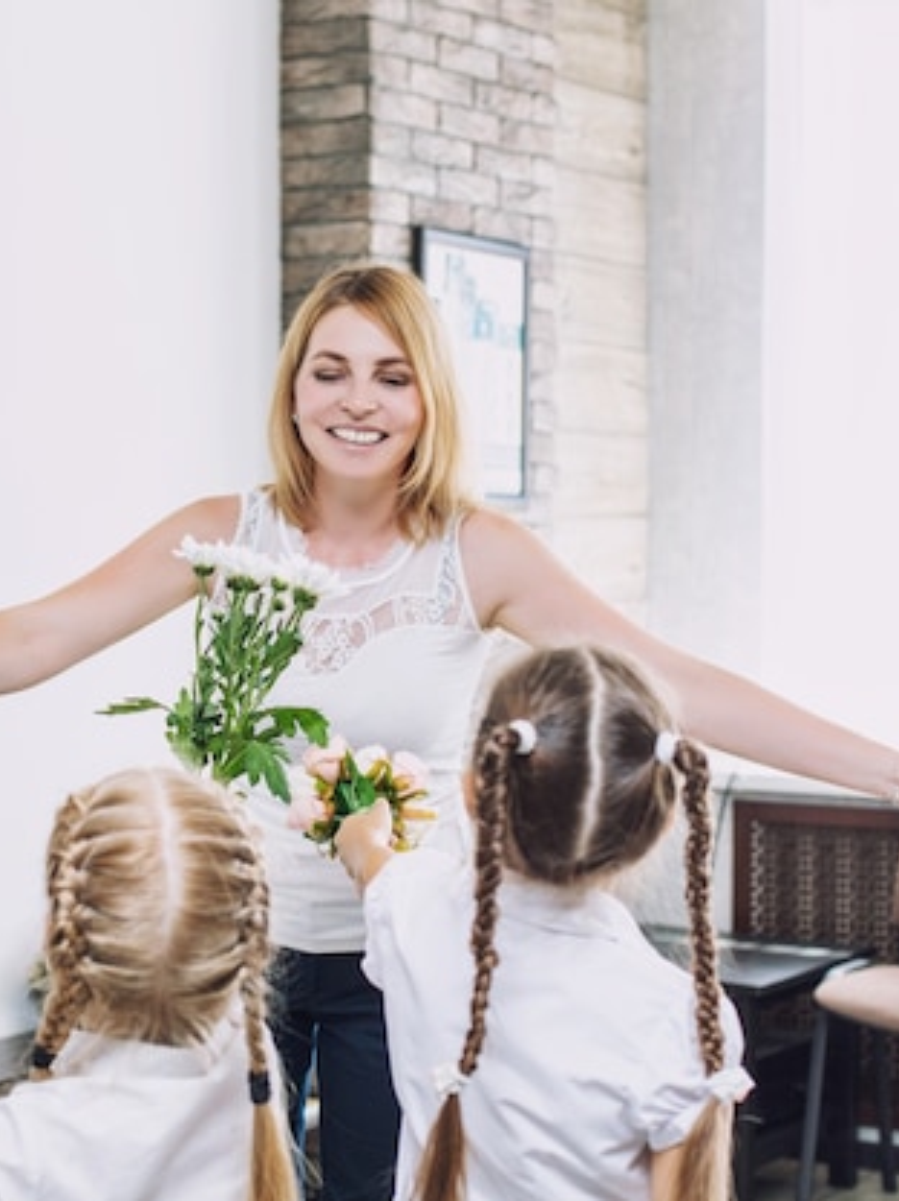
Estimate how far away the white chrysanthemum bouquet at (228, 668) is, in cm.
247.5
